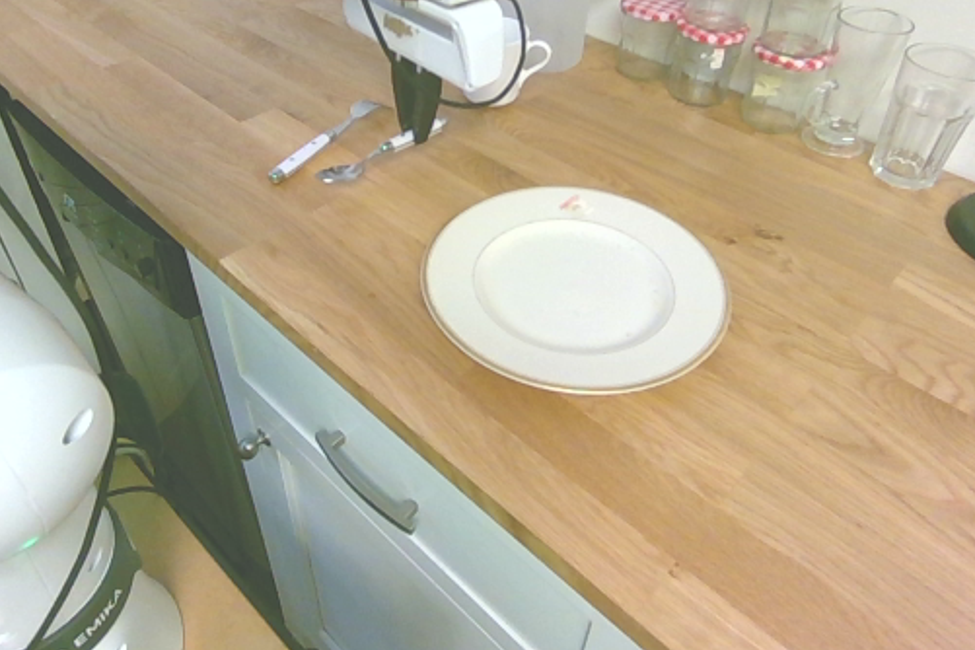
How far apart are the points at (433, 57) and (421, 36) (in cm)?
2.2
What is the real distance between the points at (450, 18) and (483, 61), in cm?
4.7
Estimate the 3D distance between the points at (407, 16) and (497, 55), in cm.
9.7
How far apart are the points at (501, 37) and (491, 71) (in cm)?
2.9
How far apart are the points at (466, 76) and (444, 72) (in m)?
0.031
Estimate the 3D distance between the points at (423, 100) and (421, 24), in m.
0.081
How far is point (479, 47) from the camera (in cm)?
65.5
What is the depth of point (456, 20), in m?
0.641
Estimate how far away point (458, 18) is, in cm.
63.9
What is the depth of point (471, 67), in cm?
65.9
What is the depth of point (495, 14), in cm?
65.6
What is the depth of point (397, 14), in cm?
71.2
